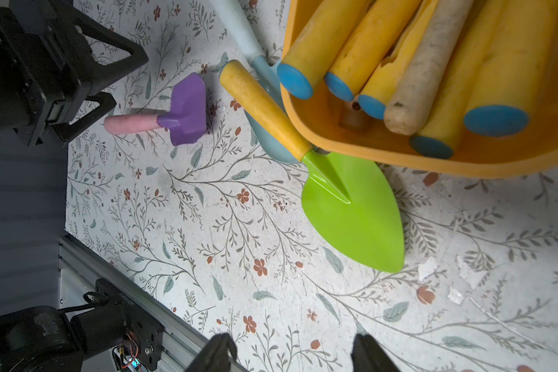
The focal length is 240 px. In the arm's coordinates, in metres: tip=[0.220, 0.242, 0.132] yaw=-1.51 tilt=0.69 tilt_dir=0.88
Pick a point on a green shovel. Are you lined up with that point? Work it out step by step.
Green shovel: at (349, 202)
Going straight down, the gripper lands at: (373, 271)
Error right in the picture ≈ -0.020 m
Error up in the picture ≈ 0.053 m
Picture right, in the arm's axes = (cos(yaw), sin(yaw)) = (cos(-1.51), sin(-1.51)) = (0.061, -0.998)
Picture up, in the arm's axes = (-sin(yaw), cos(yaw)) = (0.998, 0.061)
Move = error right · picture right + error up · picture up = -0.020 · (0.061, -0.998) + 0.053 · (0.998, 0.061) = (0.052, 0.023) m
Goal = tip + move = (0.220, 0.242) + (0.052, 0.023) = (0.272, 0.265) m
Distance to move = √(0.052² + 0.023²) = 0.057 m
Lined up (within 0.02 m)? 0.057 ≥ 0.02, so no
